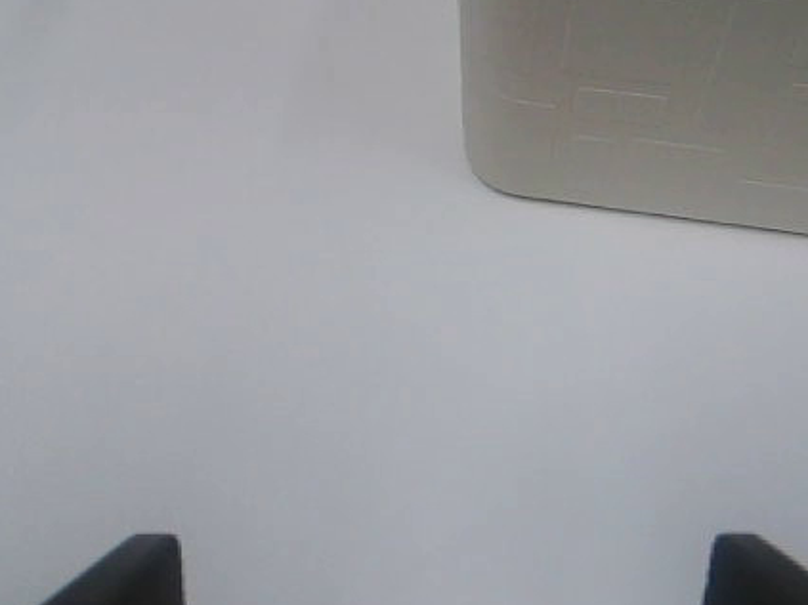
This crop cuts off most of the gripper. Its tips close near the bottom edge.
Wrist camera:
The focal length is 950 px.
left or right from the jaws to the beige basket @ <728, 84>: right
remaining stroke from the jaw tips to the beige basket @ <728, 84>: 10.0 in
